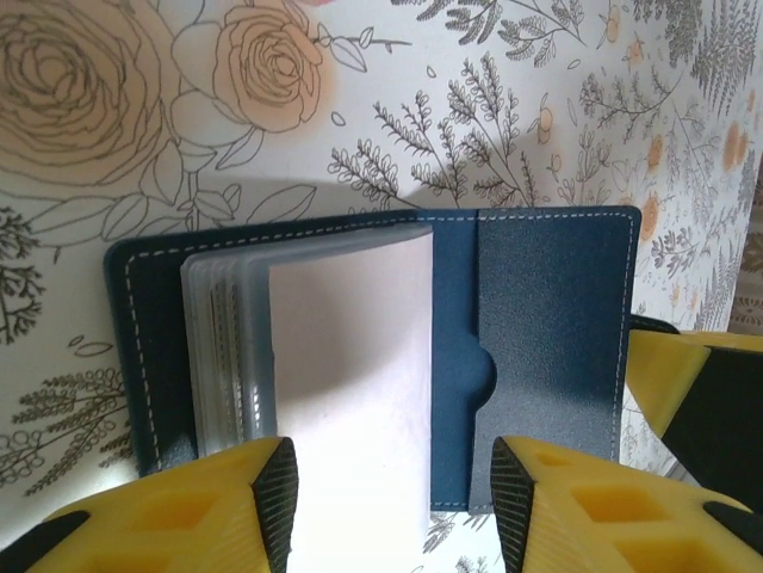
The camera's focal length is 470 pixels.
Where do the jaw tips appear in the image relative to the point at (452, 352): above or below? Below
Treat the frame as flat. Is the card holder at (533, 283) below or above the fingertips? Above
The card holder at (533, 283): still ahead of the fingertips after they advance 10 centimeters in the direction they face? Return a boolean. False
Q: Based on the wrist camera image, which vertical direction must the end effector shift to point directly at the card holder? up
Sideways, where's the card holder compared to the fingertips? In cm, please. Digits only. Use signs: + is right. +4.3
